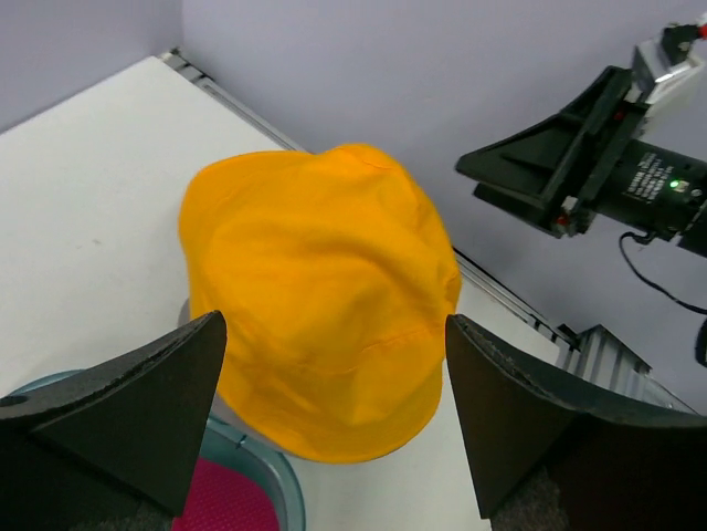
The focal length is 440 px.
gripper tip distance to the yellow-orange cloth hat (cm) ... 10
